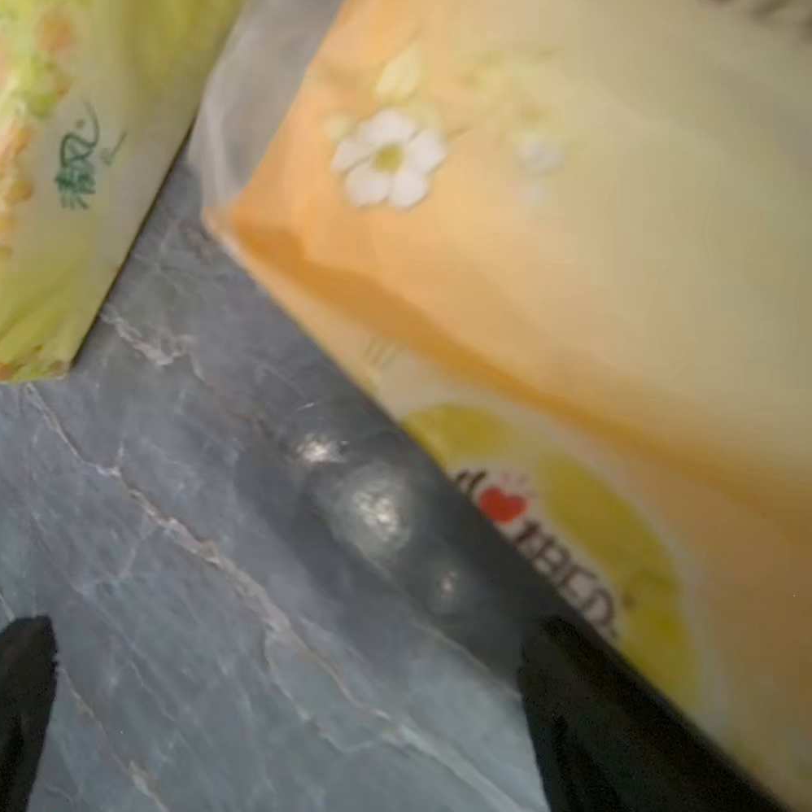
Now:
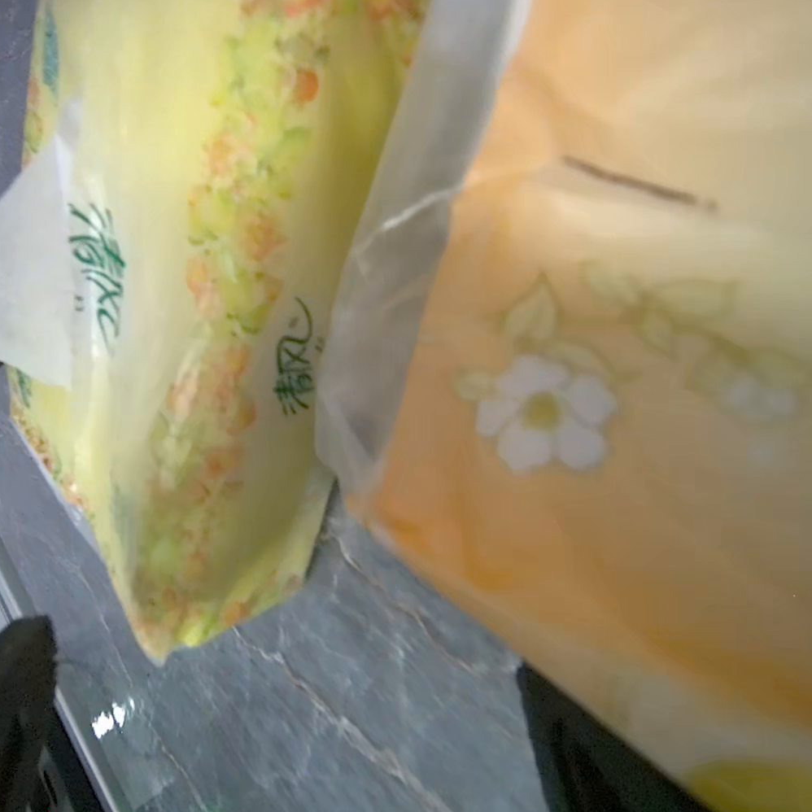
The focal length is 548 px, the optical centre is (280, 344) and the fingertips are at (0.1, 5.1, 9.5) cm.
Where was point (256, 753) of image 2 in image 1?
[79, 563]
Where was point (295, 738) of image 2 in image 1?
[121, 542]
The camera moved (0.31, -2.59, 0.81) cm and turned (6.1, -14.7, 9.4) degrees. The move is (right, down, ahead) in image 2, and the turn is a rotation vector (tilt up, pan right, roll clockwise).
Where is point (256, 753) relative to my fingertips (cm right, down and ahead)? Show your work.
In image 1: (79, 563)
Lens distortion: small, but non-square pixels can throw off triangulation
Depth ≈ 15.7 cm
Right of the camera ≈ -0.7 cm
Down from the camera ≈ 10.9 cm
From the fingertips = (right, down, depth) − fingertips = (-0.7, 10.9, 15.7) − (0.1, 5.1, 9.5) = (-0.8, 5.8, 6.2) cm
Between the fingers? no
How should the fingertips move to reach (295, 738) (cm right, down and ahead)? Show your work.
In image 1: (121, 542)
Lens distortion: small, but non-square pixels can throw off triangulation
Depth ≈ 14.5 cm
Right of the camera ≈ 0.4 cm
Down from the camera ≈ 9.7 cm
From the fingertips = (right, down, depth) − fingertips = (0.4, 9.7, 14.5) − (0.1, 5.1, 9.5) = (0.3, 4.6, 5.0) cm
Between the fingers? no
